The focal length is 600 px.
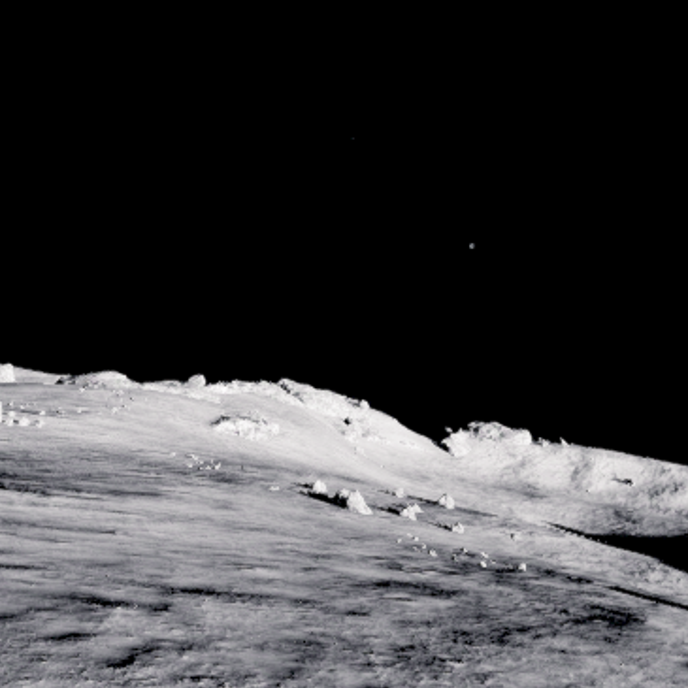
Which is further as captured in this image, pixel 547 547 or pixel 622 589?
pixel 547 547

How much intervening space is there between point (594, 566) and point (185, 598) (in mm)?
33342

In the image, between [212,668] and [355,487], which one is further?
[355,487]

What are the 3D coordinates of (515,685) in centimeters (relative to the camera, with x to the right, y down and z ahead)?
(276, 553, 933)

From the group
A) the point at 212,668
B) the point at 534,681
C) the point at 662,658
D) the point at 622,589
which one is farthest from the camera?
the point at 622,589

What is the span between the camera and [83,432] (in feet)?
159

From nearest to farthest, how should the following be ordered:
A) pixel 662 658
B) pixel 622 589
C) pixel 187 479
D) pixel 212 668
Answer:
pixel 212 668 → pixel 662 658 → pixel 622 589 → pixel 187 479

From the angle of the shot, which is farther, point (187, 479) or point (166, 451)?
point (166, 451)

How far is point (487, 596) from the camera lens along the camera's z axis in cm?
1626

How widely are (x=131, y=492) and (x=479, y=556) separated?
1571 centimetres

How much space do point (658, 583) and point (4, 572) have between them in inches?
1466

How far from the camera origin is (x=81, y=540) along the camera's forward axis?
564 inches

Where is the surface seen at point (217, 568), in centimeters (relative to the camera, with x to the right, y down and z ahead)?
(-292, 531, 1379)

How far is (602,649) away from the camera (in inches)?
501

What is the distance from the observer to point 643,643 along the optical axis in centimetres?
1395

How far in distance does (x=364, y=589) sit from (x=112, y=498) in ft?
41.4

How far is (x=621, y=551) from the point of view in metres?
45.1

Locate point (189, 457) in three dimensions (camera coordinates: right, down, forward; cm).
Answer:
(-1236, 943, 4815)

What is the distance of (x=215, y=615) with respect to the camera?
400 inches

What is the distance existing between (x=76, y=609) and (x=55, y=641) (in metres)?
1.48

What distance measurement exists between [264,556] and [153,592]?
224 inches

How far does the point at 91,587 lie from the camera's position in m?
10.5

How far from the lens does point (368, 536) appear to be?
26.3 meters
